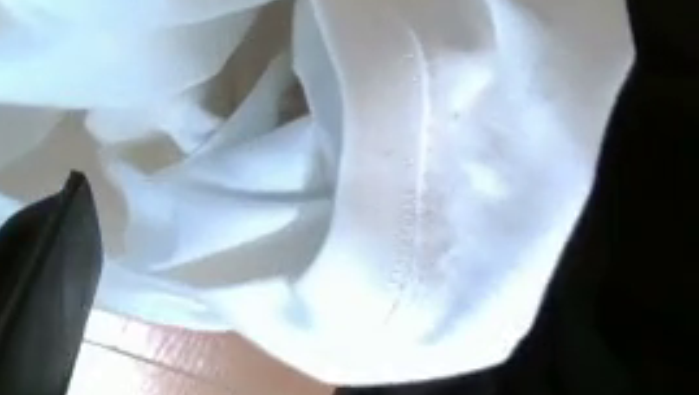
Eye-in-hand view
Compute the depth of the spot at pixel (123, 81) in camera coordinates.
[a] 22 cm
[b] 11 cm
[a]

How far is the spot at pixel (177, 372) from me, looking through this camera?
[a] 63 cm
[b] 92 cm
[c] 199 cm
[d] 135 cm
[a]

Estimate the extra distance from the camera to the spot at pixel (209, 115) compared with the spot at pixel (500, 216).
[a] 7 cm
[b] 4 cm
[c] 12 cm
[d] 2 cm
[b]

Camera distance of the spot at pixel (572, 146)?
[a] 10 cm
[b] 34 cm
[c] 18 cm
[c]

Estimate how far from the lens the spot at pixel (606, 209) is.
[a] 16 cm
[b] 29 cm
[b]

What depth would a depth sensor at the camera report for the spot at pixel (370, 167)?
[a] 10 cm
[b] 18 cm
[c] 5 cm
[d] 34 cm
[b]

